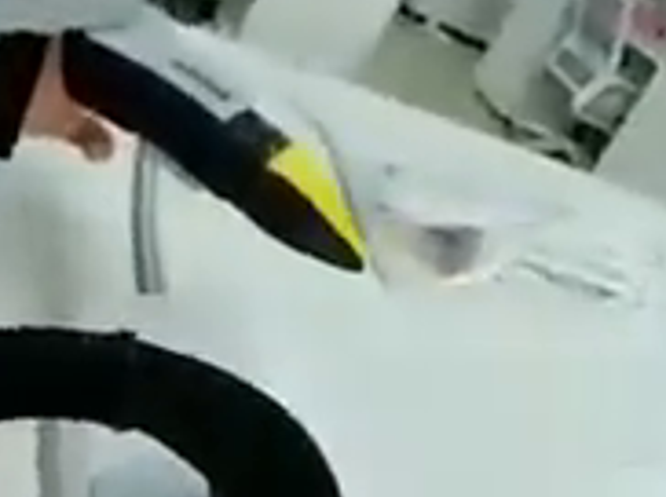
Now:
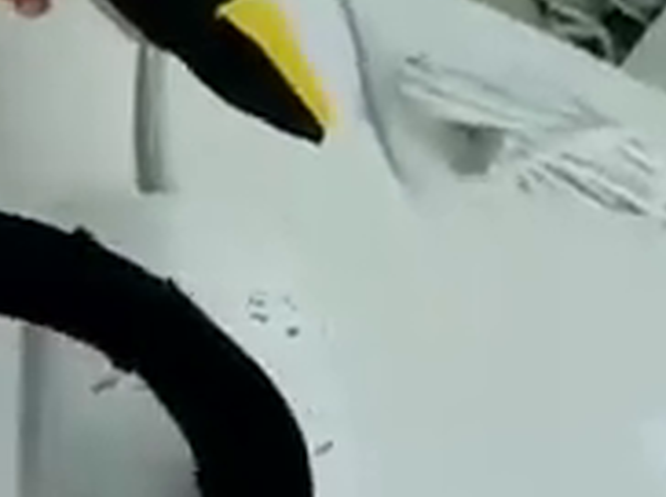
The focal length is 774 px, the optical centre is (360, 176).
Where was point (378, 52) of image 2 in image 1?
[354, 167]
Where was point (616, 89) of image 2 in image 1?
[583, 190]
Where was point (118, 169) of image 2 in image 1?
[113, 282]
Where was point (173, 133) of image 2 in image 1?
[161, 232]
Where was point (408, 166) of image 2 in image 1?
[390, 269]
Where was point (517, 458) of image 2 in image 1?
out of view
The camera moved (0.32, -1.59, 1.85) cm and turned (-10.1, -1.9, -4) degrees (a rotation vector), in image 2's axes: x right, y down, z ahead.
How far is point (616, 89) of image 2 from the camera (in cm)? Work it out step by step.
Same point in image 1: (583, 190)
Lens distortion: too large to triangulate
Depth by eye ≈ 73.1 cm
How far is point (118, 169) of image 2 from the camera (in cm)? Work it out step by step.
Same point in image 1: (113, 282)
Lens distortion: too large to triangulate
Depth by eye ≈ 31.9 cm
